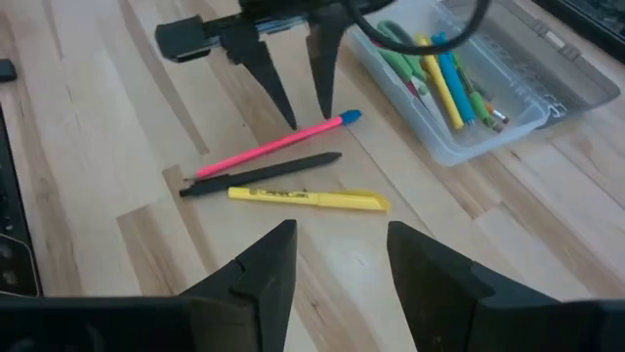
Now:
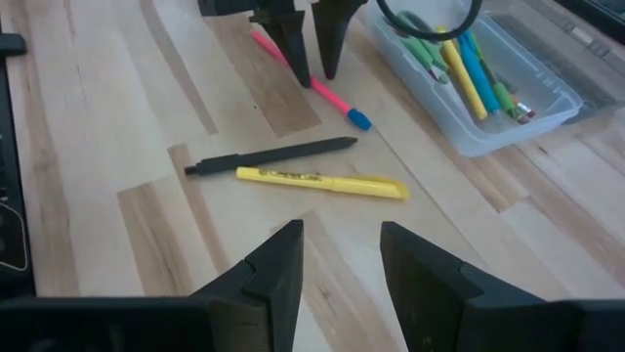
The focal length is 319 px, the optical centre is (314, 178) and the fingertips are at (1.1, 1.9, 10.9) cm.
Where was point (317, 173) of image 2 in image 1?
[304, 190]
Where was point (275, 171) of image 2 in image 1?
[265, 190]
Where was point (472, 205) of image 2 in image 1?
[448, 214]
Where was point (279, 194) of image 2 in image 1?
[269, 211]
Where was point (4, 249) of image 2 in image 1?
[15, 281]
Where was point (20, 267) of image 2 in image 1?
[33, 295]
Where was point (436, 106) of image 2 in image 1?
[414, 118]
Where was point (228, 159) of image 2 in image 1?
[219, 180]
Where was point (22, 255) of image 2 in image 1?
[33, 283]
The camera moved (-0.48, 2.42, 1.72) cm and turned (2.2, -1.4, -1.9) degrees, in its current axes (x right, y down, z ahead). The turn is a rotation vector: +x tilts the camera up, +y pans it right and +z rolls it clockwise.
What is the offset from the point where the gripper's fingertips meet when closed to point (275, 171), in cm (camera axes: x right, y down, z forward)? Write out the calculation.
In image 1: (265, 190)
Lens distortion: small
With the camera's turn undone = (265, 190) rotated by (-2.2, 1.4, 1.9) degrees = (272, 201)
Parallax in y = 201 - 171 = 30 px
Pixels from centre = 201 - 178 = 23 px
Depth = (focal length × move down - pixels from centre × move ahead) / parallax = (319 × 2.42 - 23 × 1.72) / 30 = (771.98 - 39.56) / 30 = 732.42 / 30 = 24.4 cm
Right of the camera = (x - centre x) × depth / focal length = (275 - 314) × 24.4 / 319 = -3.0 cm
Down from the camera = (y - centre y) × depth / focal length = (171 - 178) × 24.4 / 319 = -0.5 cm
Offset = (right, down, depth) - fingertips = (-3.0, -0.5, 24.4) - (1.1, 1.9, 10.9) = (-4.1, -2.4, 13.5) cm
Is that point where the fingertips would close? no
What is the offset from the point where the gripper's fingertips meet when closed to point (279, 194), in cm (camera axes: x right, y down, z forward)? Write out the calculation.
In image 1: (269, 211)
Lens distortion: small
With the camera's turn undone = (269, 211) rotated by (-2.2, 1.4, 1.9) degrees = (275, 222)
Parallax in y = 222 - 194 = 28 px
Pixels from centre = 222 - 178 = 44 px
Depth = (focal length × move down - pixels from centre × move ahead) / parallax = (319 × 2.42 - 44 × 1.72) / 28 = (771.98 - 75.68) / 28 = 696.3 / 28 = 24.9 cm
Right of the camera = (x - centre x) × depth / focal length = (279 - 314) × 24.9 / 319 = -2.7 cm
Down from the camera = (y - centre y) × depth / focal length = (194 - 178) × 24.9 / 319 = 1.2 cm
Offset = (right, down, depth) - fingertips = (-2.7, 1.2, 24.9) - (1.1, 1.9, 10.9) = (-3.8, -0.7, 14.0) cm
Is that point where the fingertips would close? no
